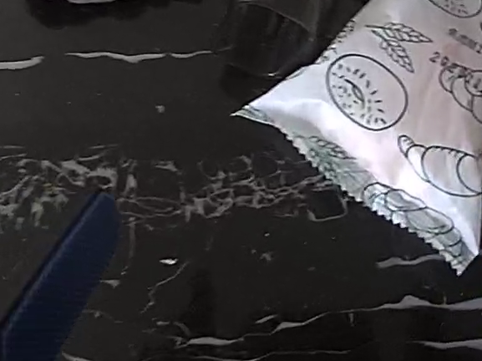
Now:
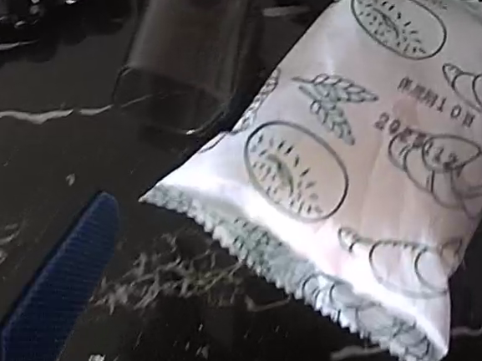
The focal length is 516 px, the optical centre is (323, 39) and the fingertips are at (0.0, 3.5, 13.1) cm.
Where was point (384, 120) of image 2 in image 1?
[436, 56]
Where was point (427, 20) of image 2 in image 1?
out of view
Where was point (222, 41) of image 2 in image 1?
out of view
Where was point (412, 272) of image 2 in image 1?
[454, 174]
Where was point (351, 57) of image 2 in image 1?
[412, 11]
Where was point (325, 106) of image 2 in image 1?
[392, 44]
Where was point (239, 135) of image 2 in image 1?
[321, 65]
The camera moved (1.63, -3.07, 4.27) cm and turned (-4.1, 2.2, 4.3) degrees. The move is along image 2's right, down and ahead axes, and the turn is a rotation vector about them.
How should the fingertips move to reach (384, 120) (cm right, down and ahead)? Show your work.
In image 1: (436, 56)
Lens distortion: small
Without the rotation = (436, 56) rotated by (4.1, -2.2, -4.3) degrees = (415, 11)
Parallax in y = 11 − 120 = -109 px
Pixels from centre = 11 − 39 = -28 px
Depth = (focal length × move down − pixels from centre × move ahead) ÷ parallax = (516 × (-3.07) − (-28) × 4.27) ÷ (-109) = (-1584.12 − (-119.56)) ÷ (-109) = -1464.56 ÷ (-109) = 13.4 cm
Right of the camera = (x − centre x) × depth ÷ focal length = (384 − 323) × 13.4 ÷ 516 = 1.6 cm
Down from the camera = (y − centre y) × depth ÷ focal length = (120 − 39) × 13.4 ÷ 516 = 2.1 cm
Offset = (right, down, depth) − fingertips = (1.6, 2.1, 13.4) − (0.0, 3.5, 13.1) = (1.6, -1.4, 0.3) cm
Between the fingers? maybe
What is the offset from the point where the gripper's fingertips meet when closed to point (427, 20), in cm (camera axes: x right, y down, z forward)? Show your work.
In image 1: out of view, so can't triangulate
Estimated depth ≈ 15.0 cm
Right of the camera = (x − centre x) × depth ÷ focal length = (427 − 323) × 15.0 ÷ 516 = 3.0 cm
Down from the camera = (y − centre y) × depth ÷ focal length = (20 − 39) × 15.0 ÷ 516 = -0.6 cm
Offset = (right, down, depth) − fingertips = (3.0, -0.6, 15.0) − (0.0, 3.5, 13.1) = (3.0, -4.1, 1.9) cm
Between the fingers? no
